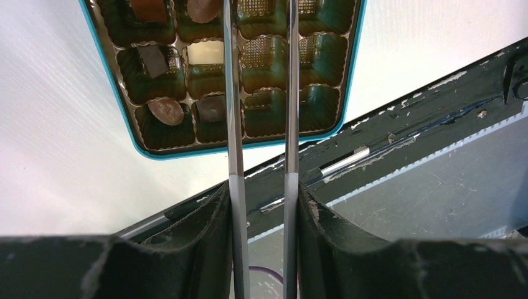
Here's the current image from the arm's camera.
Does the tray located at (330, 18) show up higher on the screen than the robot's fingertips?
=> yes
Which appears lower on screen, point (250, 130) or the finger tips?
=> the finger tips
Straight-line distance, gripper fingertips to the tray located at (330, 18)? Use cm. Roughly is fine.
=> 14 cm
